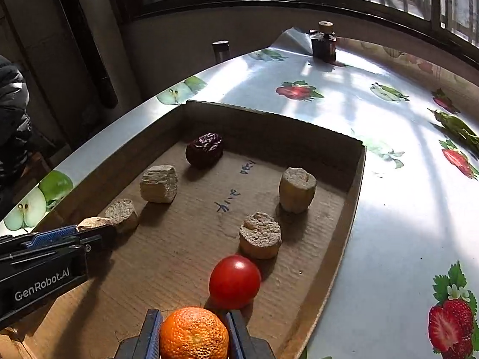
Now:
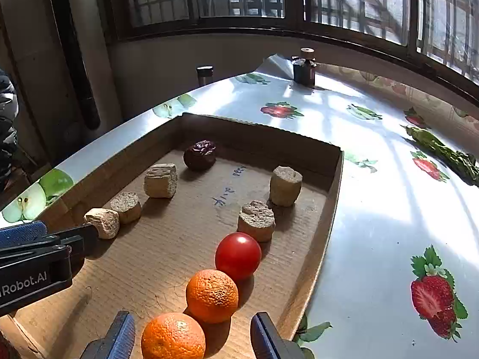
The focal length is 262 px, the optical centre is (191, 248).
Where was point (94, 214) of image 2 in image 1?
[87, 225]
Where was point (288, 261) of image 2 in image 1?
[294, 283]
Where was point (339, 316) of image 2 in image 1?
[343, 350]
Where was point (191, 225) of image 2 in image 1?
[190, 236]
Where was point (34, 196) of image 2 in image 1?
[34, 201]
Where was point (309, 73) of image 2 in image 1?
[328, 48]
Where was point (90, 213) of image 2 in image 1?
[82, 224]
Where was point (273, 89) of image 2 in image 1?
[290, 66]
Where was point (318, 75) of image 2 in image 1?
[338, 49]
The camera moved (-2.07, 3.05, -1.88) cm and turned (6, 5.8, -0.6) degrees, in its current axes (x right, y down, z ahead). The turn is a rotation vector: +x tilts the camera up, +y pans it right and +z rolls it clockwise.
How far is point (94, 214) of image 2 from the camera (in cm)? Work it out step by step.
Same point in image 1: (87, 225)
Lens distortion: too large to triangulate
Estimated depth ≈ 20.0 cm
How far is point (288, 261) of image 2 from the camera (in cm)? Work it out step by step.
Same point in image 1: (294, 283)
Lens distortion: too large to triangulate
Estimated depth ≈ 18.1 cm
